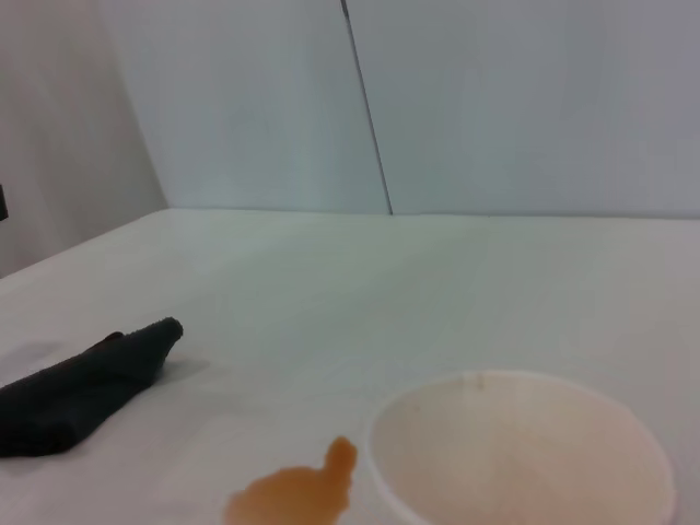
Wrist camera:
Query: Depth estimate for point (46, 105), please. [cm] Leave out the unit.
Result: 139.3
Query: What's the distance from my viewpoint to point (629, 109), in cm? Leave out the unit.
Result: 44.0
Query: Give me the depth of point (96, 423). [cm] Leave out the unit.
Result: 38.1
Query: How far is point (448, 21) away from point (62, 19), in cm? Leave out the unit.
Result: 99.8
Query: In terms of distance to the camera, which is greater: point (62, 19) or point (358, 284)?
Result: point (62, 19)
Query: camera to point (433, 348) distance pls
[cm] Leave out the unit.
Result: 37.5
